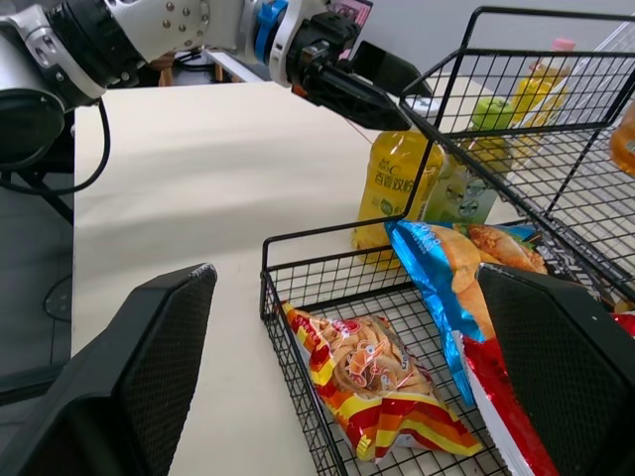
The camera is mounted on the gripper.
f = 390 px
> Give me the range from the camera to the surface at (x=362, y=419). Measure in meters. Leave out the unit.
0.205
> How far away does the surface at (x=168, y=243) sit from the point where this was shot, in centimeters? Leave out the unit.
40.1
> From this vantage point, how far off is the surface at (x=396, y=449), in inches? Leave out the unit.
10.4
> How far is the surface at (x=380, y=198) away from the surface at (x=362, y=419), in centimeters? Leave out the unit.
19.2
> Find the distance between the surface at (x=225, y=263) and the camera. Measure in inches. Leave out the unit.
15.3
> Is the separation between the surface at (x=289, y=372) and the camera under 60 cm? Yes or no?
Yes.
